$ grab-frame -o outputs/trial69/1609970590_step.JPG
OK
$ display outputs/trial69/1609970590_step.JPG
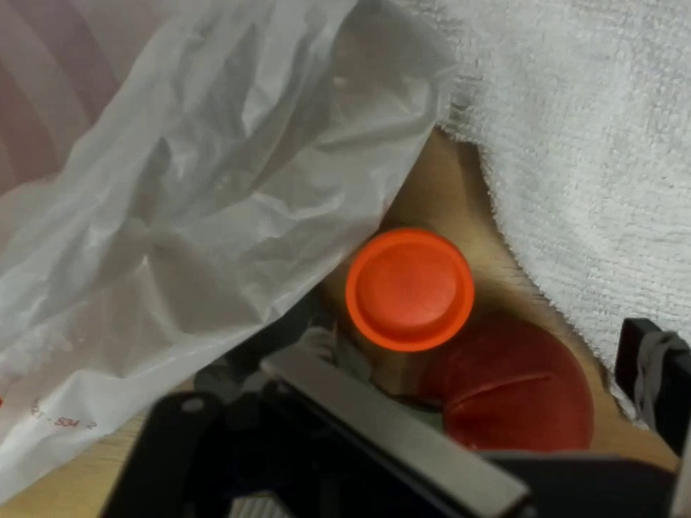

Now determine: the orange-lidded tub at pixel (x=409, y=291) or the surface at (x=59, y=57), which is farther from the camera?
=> surface at (x=59, y=57)
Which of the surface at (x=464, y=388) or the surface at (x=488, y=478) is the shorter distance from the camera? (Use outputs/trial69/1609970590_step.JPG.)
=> surface at (x=488, y=478)
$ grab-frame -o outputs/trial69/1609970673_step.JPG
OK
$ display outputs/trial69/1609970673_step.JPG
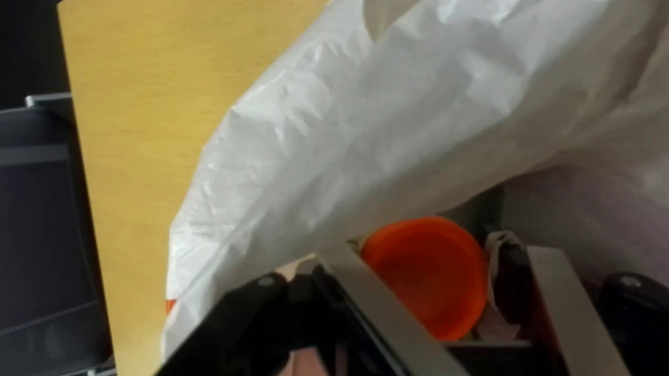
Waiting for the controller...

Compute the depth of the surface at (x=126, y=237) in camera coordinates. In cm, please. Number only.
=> 58.3
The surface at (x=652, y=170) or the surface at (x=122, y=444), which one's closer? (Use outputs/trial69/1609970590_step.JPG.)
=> surface at (x=652, y=170)
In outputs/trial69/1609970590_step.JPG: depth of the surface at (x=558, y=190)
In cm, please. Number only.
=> 24.2
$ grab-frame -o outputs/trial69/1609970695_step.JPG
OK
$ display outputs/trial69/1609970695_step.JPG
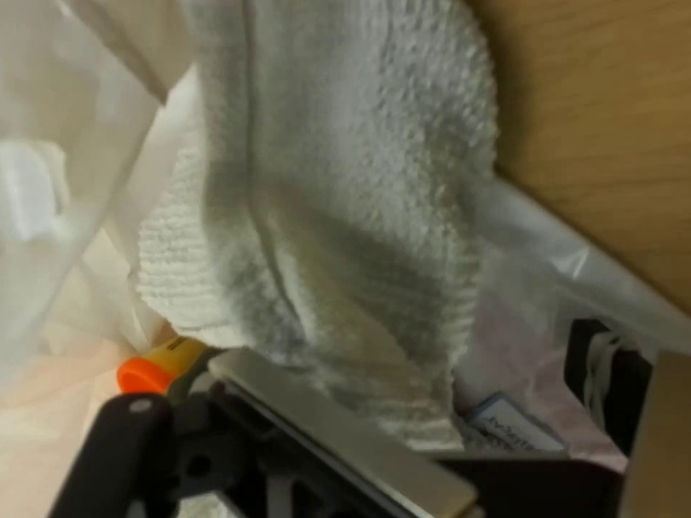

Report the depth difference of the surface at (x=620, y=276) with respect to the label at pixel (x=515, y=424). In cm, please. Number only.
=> -5.1
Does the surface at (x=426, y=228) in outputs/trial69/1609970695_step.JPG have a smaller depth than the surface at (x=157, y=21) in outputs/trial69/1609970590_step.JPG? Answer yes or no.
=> Yes.
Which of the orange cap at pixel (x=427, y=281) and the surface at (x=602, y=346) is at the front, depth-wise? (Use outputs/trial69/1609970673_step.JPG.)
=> surface at (x=602, y=346)
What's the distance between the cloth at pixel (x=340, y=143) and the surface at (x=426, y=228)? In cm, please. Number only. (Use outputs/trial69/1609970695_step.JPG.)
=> 3.4
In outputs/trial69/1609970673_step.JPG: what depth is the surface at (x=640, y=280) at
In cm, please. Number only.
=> 11.9
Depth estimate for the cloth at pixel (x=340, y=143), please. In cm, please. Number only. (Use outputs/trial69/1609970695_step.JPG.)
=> 15.1
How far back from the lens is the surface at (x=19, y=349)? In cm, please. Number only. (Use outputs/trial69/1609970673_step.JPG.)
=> 79.8
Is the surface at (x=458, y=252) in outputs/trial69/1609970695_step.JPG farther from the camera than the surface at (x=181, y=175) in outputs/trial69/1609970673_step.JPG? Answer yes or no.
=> No.
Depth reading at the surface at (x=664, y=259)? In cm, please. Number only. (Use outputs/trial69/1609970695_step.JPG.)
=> 14.9
